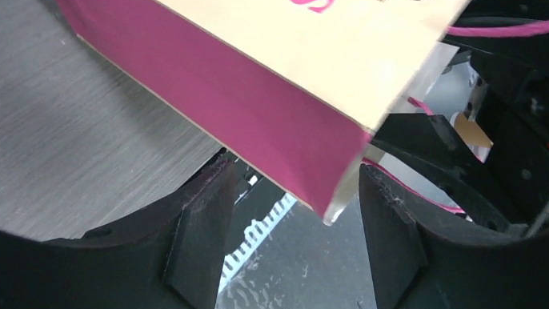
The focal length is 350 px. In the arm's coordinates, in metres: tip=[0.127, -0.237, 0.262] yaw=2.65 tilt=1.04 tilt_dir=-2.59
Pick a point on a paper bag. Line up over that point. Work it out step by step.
Paper bag: at (277, 40)
Where the gripper would land: (133, 137)
Error right in the image ~ -0.003 m
Error up in the image ~ 0.055 m
Image right, in the arm's axes = (cos(yaw), sin(yaw)) = (cos(2.65), sin(2.65)) = (-0.882, 0.472)
Image up, in the arm's axes = (-sin(yaw), cos(yaw)) = (-0.472, -0.882)
Move = error right * image right + error up * image up = -0.003 * (-0.882, 0.472) + 0.055 * (-0.472, -0.882) = (-0.023, -0.050) m
New position = tip + move = (0.127, -0.237) + (-0.023, -0.050) = (0.104, -0.287) m
Length of the move = sqrt((-0.023)**2 + (-0.050)**2) = 0.055 m
Lined up already (within 0.02 m)? 0.055 >= 0.02, so no
